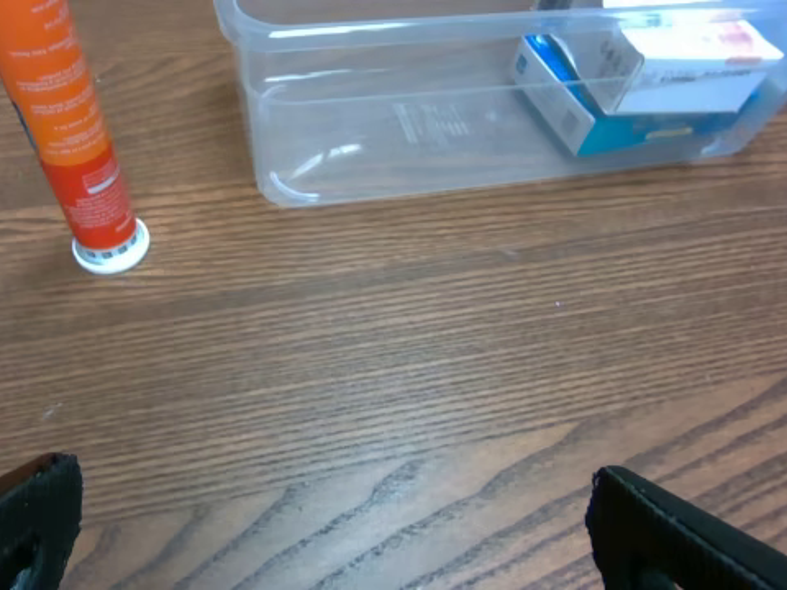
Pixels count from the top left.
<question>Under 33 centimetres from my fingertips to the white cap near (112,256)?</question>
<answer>Yes</answer>
